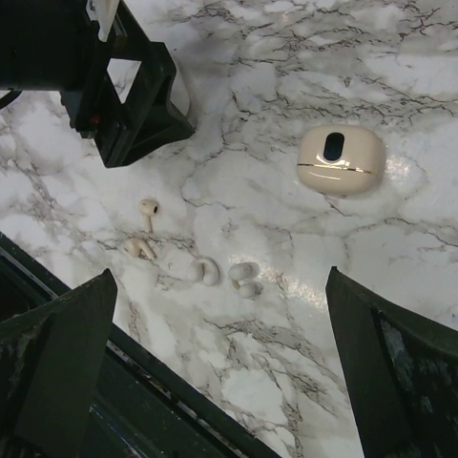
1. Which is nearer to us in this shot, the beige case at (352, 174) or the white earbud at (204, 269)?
The beige case
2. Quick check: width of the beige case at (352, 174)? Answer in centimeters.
5.4 cm
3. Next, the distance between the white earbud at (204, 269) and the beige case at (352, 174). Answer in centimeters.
14.8 cm
